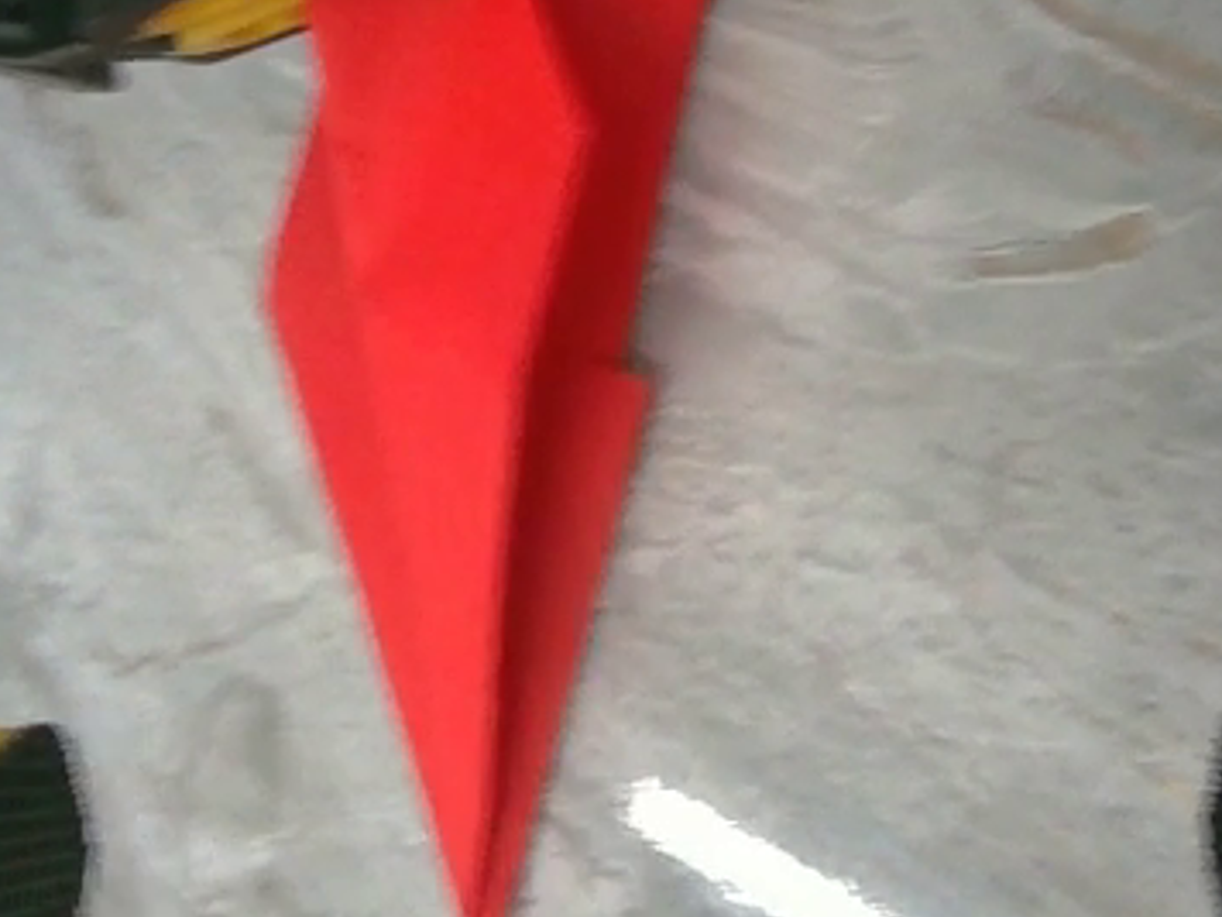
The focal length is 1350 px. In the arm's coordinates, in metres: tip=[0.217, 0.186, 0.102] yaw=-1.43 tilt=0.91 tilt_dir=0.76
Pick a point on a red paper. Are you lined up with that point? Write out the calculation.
Red paper: at (465, 245)
Spot straight below the gripper: (1092, 704)
Gap right in the image ≈ -0.078 m
Gap up in the image ≈ 0.067 m
Image right, in the arm's axes = (cos(yaw), sin(yaw)) = (cos(-1.43), sin(-1.43)) = (0.140, -0.990)
Image up, in the arm's axes = (-sin(yaw), cos(yaw)) = (0.990, 0.140)
Move = gap right · image right + gap up · image up = -0.078 · (0.140, -0.990) + 0.067 · (0.990, 0.140) = (0.055, 0.087) m
New position = tip + move = (0.217, 0.186) + (0.055, 0.087) = (0.272, 0.273) m
Length of the move = √(0.055² + 0.087²) = 0.103 m
Lined up (within 0.02 m)? 0.103 ≥ 0.02, so no
